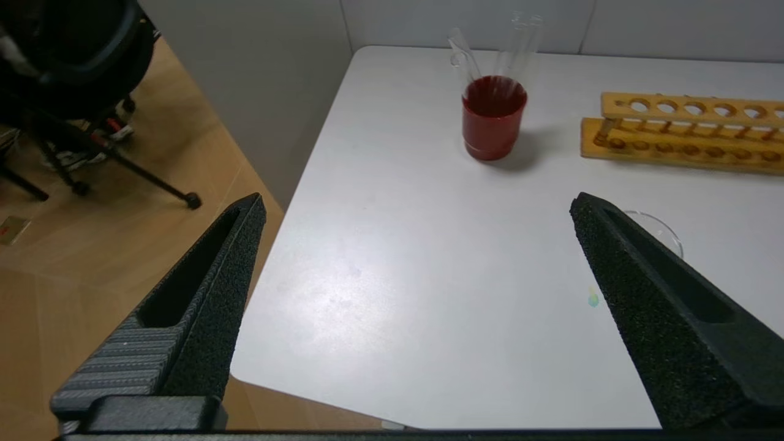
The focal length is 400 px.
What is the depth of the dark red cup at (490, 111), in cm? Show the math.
True size ~ 11.3 cm
Edges: (479, 159), (500, 76)
Apparent size = sqrt((500 - 479)**2 + (159 - 76)**2) = 86 px
Depth = focal length * true size / apparent size = 400 * 11.3 / 86 = 52.6 cm
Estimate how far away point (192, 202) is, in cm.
157.7
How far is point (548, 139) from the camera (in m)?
0.57
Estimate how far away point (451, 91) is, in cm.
65.2
